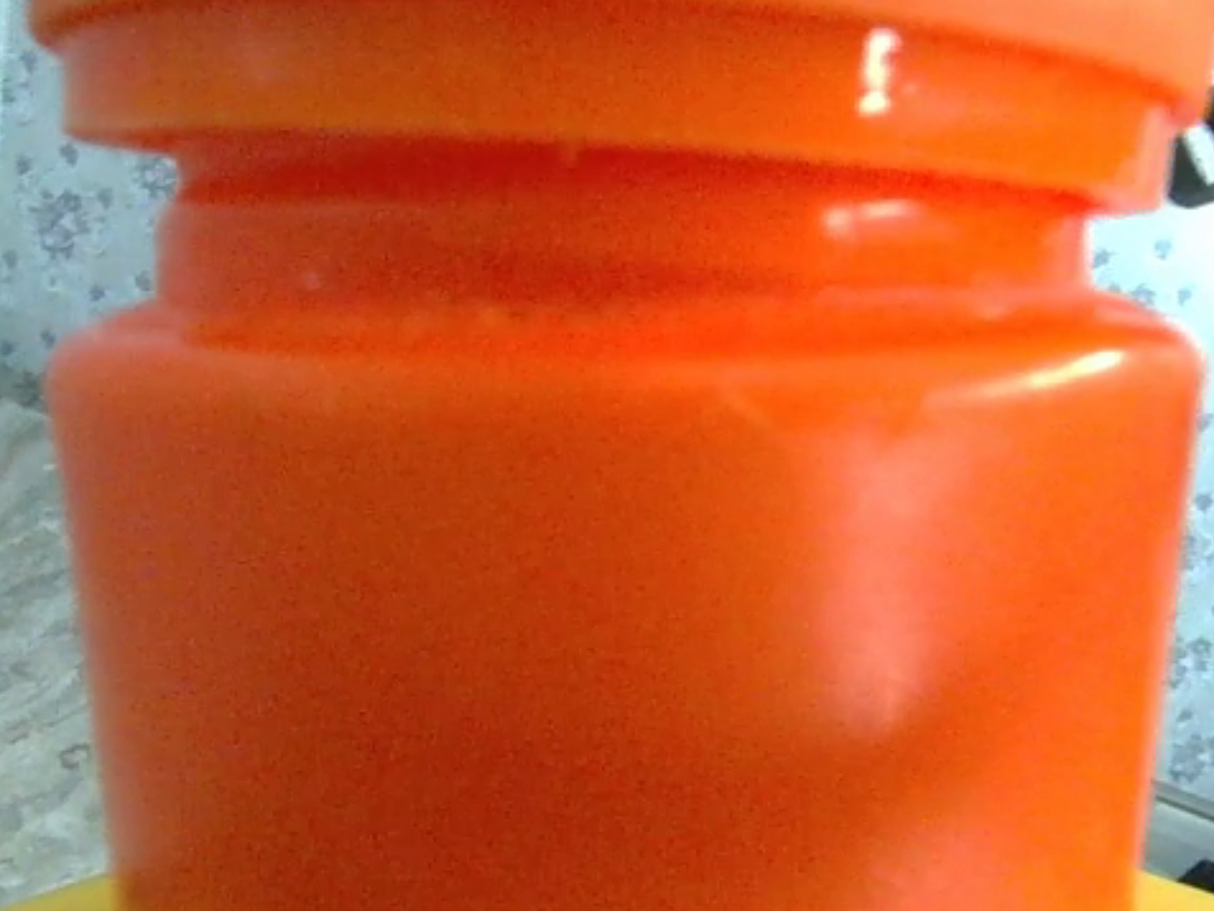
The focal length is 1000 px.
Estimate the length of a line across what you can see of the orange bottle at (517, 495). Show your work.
Actual size ≈ 5.8 cm
Opposite edges: (67, 495), (1182, 495)
Apparent size = 1182 - 67 = 1115 px
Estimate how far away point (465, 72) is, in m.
0.042
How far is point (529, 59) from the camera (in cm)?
4.1
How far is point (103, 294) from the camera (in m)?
0.662
